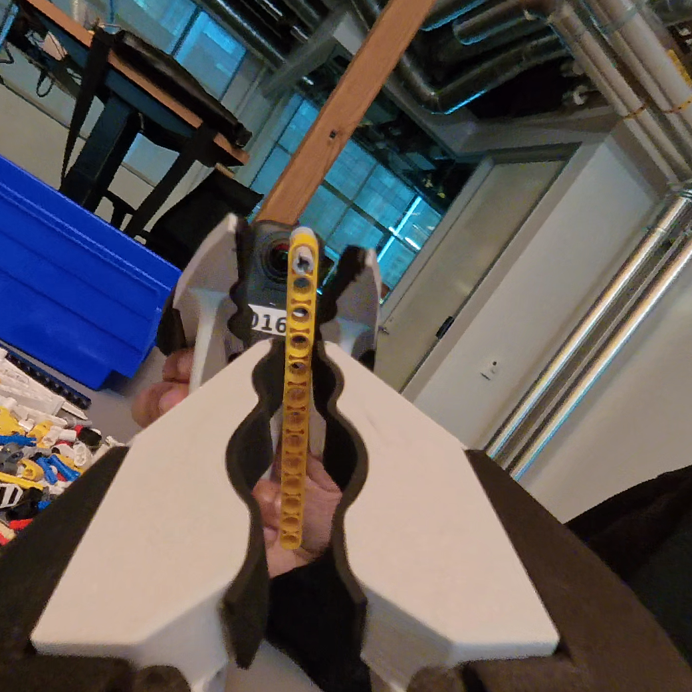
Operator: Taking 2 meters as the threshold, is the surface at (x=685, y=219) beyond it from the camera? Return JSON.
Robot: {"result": true}
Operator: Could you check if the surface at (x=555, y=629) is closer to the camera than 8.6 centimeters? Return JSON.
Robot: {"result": true}
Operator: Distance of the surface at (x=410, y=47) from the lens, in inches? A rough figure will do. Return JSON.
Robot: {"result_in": 160}
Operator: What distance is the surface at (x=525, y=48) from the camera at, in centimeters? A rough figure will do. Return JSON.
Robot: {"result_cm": 339}
